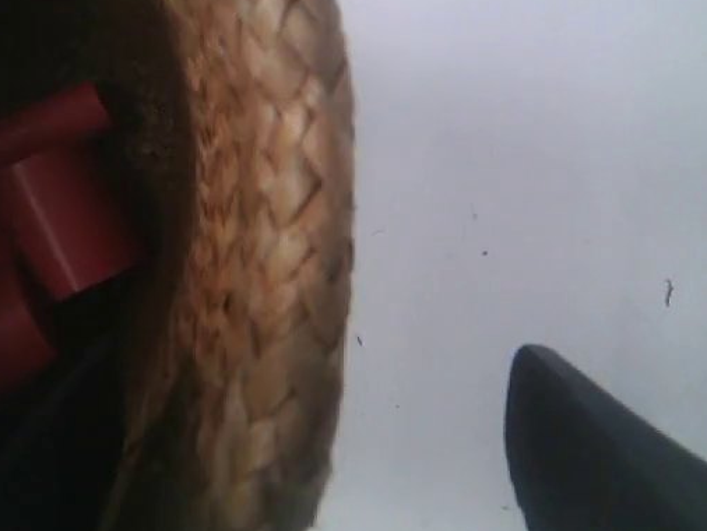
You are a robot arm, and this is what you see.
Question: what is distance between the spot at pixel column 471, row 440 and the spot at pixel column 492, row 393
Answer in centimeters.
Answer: 2.4 centimetres.

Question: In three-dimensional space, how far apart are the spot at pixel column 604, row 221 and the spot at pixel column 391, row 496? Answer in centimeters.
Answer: 16.5 centimetres.

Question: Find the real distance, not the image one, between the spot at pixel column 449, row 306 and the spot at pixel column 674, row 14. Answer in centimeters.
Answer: 18.9 centimetres.

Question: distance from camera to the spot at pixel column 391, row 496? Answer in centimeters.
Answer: 31.4 centimetres.

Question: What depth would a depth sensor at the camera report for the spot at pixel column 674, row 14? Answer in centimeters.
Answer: 35.3 centimetres.

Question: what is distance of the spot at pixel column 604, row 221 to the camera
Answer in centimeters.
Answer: 34.2 centimetres.

